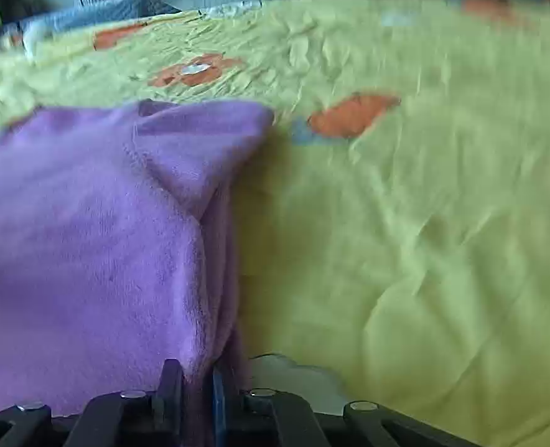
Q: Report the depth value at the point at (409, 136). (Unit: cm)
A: 28.8 cm.
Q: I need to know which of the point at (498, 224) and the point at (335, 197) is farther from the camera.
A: The point at (335, 197).
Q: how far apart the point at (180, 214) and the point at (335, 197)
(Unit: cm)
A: 10.2 cm.
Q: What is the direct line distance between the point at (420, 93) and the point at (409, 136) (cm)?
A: 7.7 cm.
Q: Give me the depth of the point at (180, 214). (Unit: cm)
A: 16.7 cm.
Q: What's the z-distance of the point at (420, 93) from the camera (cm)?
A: 34.3 cm.
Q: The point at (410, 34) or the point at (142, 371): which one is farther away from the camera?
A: The point at (410, 34).
